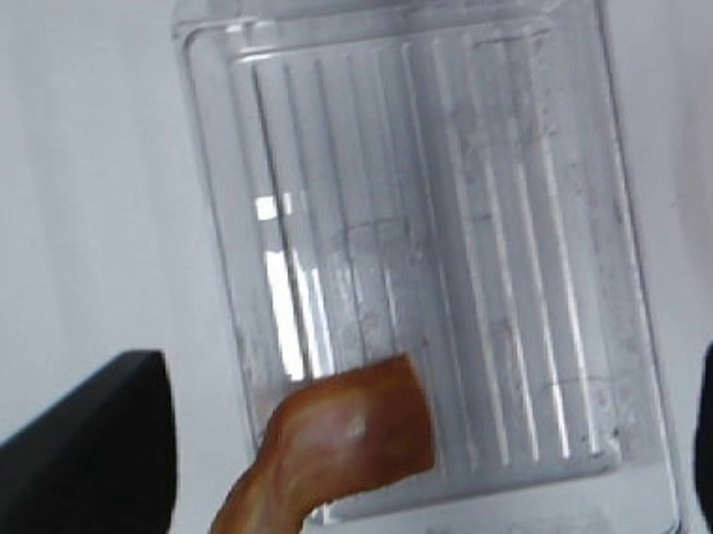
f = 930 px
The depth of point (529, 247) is 33.6 centimeters.
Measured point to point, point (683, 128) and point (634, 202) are 3.2 centimeters apart.
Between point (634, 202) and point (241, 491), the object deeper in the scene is point (634, 202).
